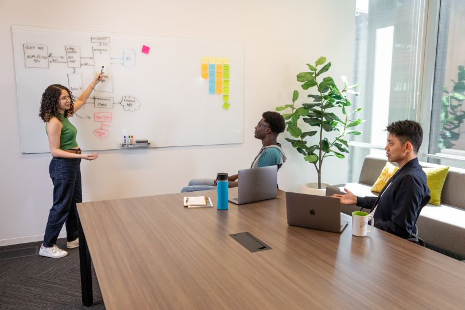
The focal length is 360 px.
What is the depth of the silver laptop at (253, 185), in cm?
229.1
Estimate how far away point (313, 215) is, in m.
1.79
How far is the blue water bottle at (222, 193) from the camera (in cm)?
213.5
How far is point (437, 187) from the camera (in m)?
3.55
